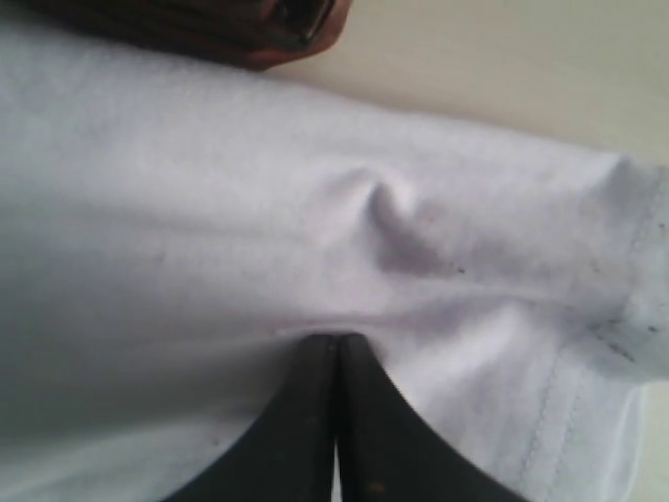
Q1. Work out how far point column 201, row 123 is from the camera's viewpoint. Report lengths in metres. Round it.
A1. 0.11

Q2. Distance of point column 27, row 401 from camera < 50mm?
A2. Nope

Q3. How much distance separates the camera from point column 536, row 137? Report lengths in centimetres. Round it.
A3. 13

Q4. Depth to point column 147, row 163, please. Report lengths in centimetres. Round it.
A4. 11

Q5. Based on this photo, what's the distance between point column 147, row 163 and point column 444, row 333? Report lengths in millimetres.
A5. 79

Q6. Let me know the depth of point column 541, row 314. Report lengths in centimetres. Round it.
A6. 13

